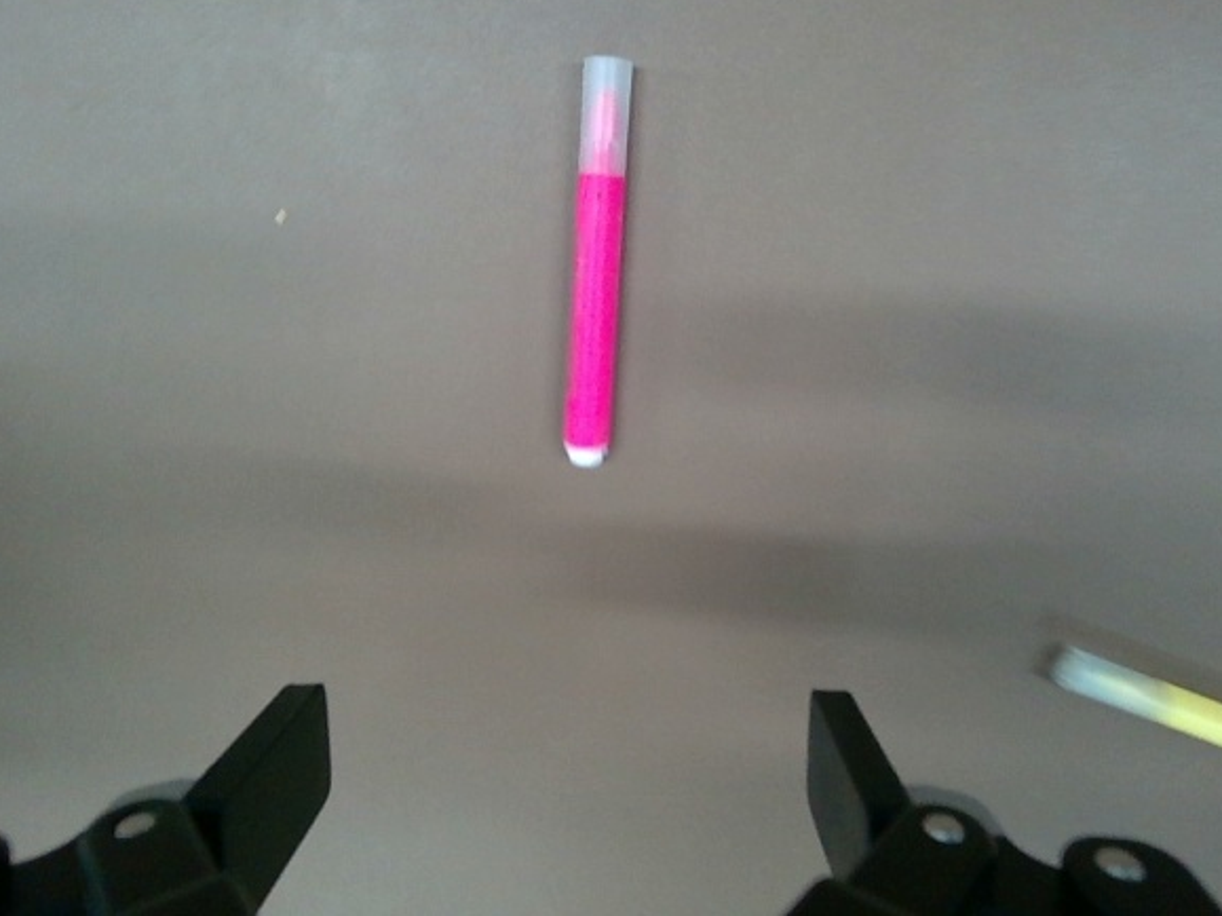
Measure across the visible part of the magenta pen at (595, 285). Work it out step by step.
Real size ~ 13.5 cm
Edges: (585, 467), (609, 58)
Apparent size = sqrt((609 - 585)**2 + (467 - 58)**2) = 410 px
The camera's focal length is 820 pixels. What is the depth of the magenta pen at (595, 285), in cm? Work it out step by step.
Distance from the camera = focal length * real size / apparent size = 820 * 13.5 / 410 = 27.0 cm
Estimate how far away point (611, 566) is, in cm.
30.8
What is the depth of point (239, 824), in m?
0.116
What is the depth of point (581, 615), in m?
0.313
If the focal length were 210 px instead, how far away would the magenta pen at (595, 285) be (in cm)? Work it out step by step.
Distance from the camera = focal length * real size / apparent size = 210 * 13.5 / 410 = 6.9 cm
